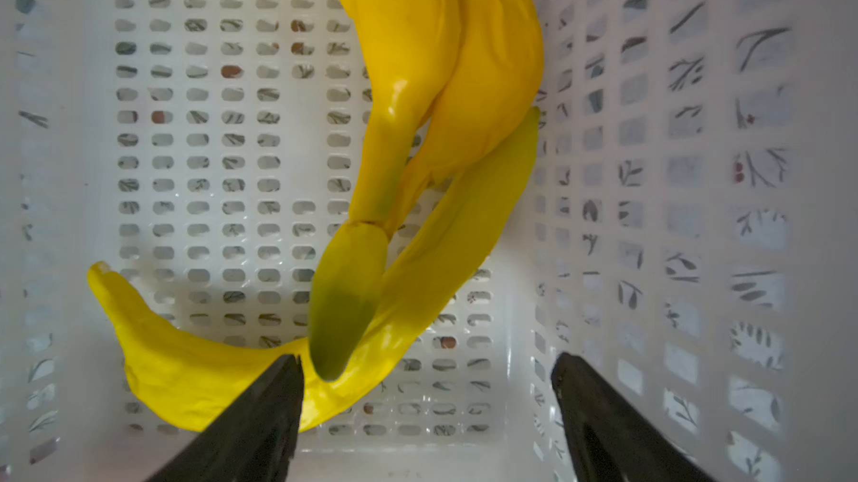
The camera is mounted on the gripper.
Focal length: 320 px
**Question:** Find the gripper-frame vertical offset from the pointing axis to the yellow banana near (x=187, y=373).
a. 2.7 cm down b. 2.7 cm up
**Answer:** a.

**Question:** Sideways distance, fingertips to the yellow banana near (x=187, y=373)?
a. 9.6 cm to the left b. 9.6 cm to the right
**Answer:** a.

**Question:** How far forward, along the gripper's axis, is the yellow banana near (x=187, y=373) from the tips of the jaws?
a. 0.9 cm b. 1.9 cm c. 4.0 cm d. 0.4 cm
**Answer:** b.

